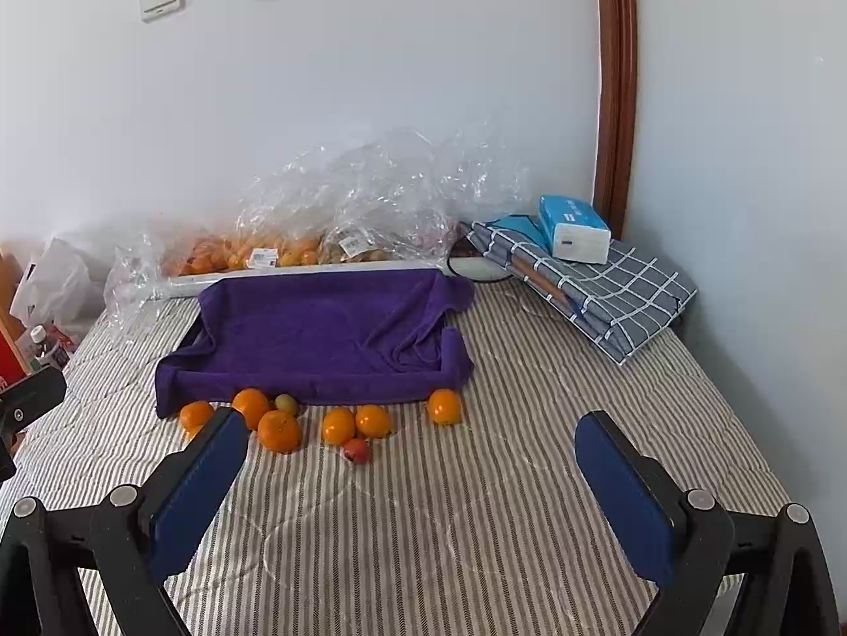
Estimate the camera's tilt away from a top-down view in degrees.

roughly 53°

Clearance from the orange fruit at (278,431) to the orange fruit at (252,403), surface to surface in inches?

roughly 0.5 inches

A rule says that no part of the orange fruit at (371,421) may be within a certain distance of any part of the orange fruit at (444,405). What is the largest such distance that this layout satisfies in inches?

roughly 1.4 inches

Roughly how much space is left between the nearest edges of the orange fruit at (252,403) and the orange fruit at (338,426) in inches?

roughly 2.3 inches

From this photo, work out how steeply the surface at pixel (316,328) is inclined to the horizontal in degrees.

roughly 3°

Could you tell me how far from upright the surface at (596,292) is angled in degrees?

roughly 72°

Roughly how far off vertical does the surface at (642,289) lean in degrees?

roughly 83°

